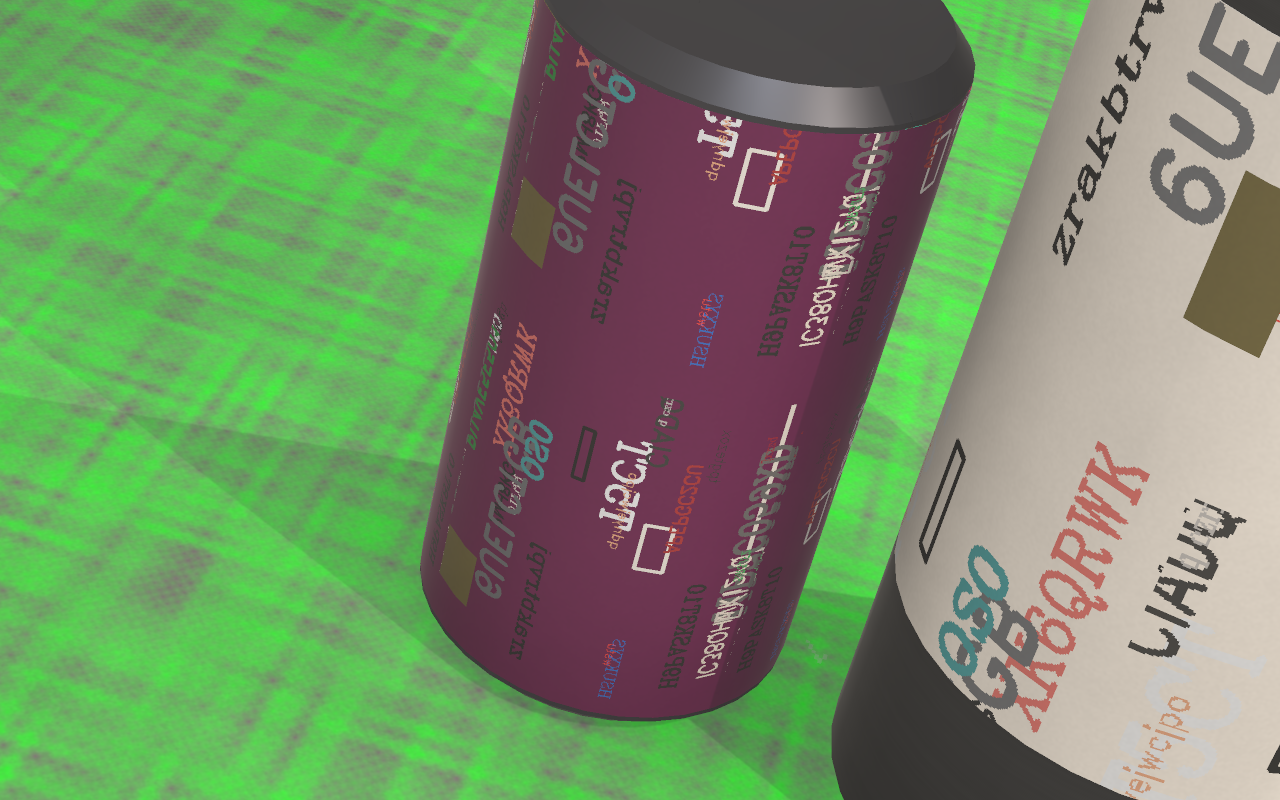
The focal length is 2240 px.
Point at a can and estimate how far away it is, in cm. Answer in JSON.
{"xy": [679, 334], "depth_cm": 32.6}
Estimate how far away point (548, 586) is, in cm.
35.7
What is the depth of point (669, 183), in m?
0.313
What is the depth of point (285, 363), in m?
0.437
